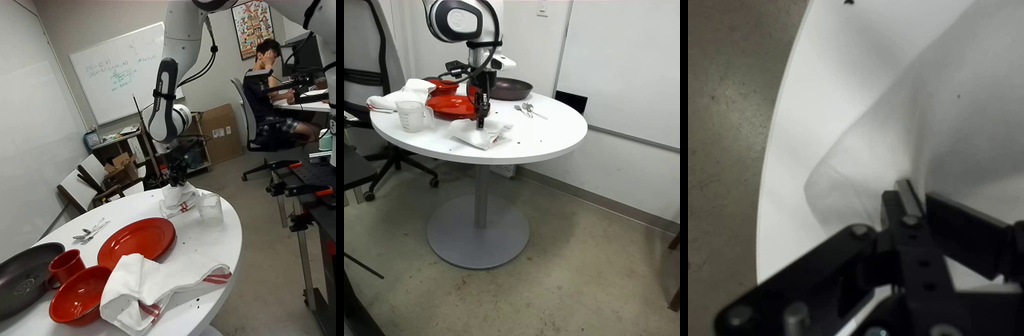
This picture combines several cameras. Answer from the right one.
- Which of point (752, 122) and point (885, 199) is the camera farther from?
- Point (752, 122), it's more distant.
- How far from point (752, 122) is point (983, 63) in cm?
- Straight line: 87.5 cm.
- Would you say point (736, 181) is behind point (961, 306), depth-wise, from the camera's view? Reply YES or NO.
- YES
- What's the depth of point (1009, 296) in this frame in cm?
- Point (1009, 296) sits about 9.3 cm away.
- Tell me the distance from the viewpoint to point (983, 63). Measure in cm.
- It's about 17.2 cm away.
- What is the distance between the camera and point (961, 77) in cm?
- 17.1 cm from the camera.
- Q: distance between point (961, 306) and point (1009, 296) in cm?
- It comes to 2.0 cm.
